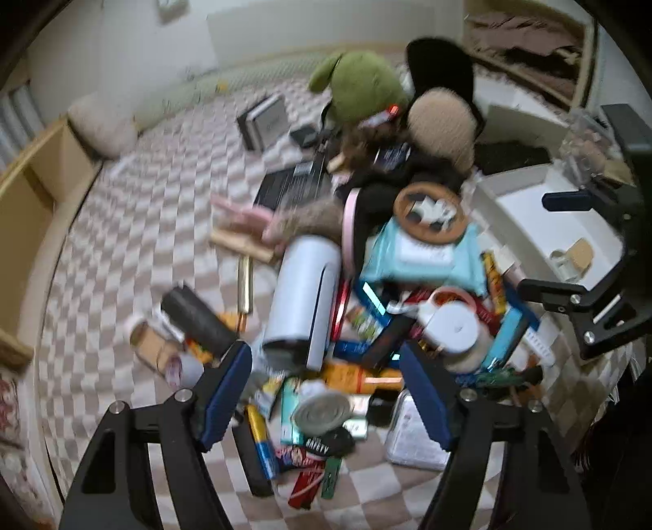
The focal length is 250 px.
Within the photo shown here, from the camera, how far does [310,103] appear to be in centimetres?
59.0

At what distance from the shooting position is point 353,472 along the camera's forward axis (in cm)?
18.3

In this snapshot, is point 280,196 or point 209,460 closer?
point 209,460

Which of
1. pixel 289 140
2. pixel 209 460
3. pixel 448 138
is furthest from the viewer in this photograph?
pixel 289 140

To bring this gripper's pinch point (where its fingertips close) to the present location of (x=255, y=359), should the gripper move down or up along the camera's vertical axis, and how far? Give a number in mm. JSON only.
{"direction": "down", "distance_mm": 42}

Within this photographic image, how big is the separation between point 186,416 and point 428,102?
451 millimetres

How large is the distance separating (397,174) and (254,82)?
0.847m

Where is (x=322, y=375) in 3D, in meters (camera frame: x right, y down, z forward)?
(-0.001, 0.096, 0.238)

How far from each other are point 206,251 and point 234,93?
80.0cm

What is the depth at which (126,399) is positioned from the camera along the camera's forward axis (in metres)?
0.217

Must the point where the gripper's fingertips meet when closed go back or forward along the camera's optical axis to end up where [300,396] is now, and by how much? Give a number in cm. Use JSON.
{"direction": "forward", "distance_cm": 7.7}

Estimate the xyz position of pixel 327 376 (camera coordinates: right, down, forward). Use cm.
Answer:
(0.3, 9.7, 23.6)

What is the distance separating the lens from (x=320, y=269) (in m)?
0.247

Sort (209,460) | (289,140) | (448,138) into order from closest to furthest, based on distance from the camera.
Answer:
(209,460) → (448,138) → (289,140)

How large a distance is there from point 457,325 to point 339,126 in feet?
1.404

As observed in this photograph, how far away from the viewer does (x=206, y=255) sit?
0.347 meters

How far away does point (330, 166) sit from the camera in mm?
404

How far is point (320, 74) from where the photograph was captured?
34.8 centimetres

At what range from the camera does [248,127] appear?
1.361 feet

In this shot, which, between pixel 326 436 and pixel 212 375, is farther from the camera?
pixel 326 436

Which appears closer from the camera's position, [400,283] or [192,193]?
[400,283]

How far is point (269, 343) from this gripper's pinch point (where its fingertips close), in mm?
98

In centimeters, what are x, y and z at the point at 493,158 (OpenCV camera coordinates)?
(33.6, -23.8, 36.7)

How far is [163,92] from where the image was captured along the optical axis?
637 mm

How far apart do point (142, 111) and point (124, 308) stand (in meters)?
0.910

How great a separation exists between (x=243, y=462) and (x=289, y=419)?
2.72 inches

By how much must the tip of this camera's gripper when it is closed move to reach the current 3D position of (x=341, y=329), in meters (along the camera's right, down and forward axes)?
(0.020, 0.020, 0.140)
